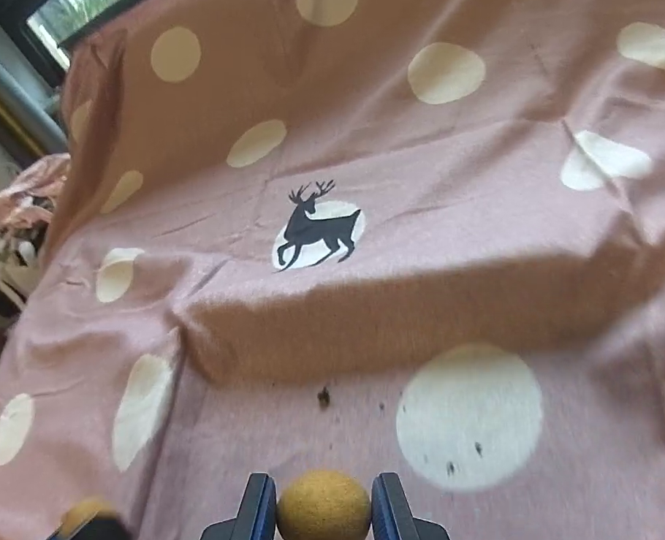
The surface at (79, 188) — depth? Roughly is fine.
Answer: 53 cm
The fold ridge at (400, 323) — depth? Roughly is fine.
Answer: 22 cm
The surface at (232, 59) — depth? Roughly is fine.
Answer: 46 cm
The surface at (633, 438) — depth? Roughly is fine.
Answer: 14 cm
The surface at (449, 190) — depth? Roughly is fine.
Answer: 29 cm
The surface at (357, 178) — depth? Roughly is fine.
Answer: 34 cm
